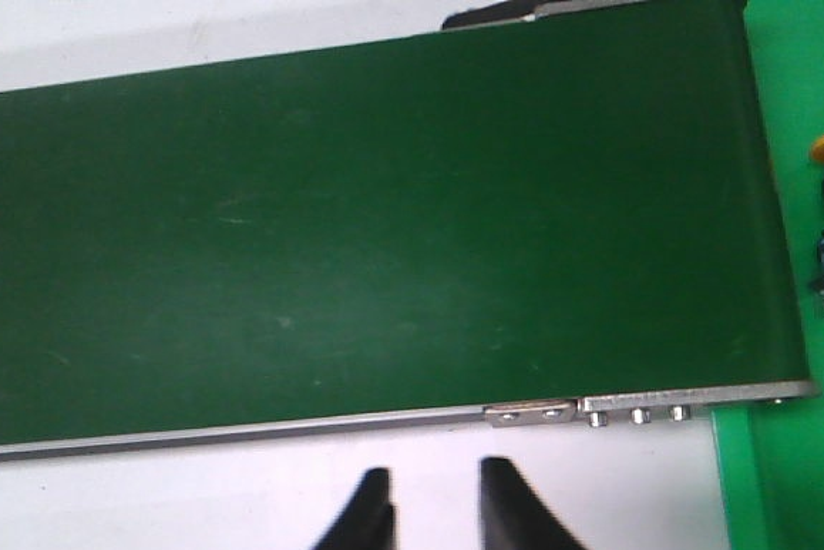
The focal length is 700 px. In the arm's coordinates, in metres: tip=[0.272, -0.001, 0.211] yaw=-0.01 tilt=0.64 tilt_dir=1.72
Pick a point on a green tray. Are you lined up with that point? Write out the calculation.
Green tray: pixel (807, 463)
Going straight down, the gripper lands at: (491, 520)
Gap right in the image ≈ 0.129 m
Gap up in the image ≈ 0.022 m
Image right, in the arm's axes = (cos(yaw), sin(yaw)) = (cos(-0.01), sin(-0.01)) = (1.000, -0.010)
Image up, in the arm's axes = (-sin(yaw), cos(yaw)) = (0.010, 1.000)
Move = gap right · image right + gap up · image up = 0.129 · (1.000, -0.010) + 0.022 · (0.010, 1.000) = (0.129, 0.021) m
New position = tip + move = (0.272, -0.001) + (0.129, 0.021) = (0.401, 0.020) m
Distance to move = √(0.129² + 0.021²) = 0.131 m
Lined up (within 0.02 m)? 0.131 ≥ 0.02, so no
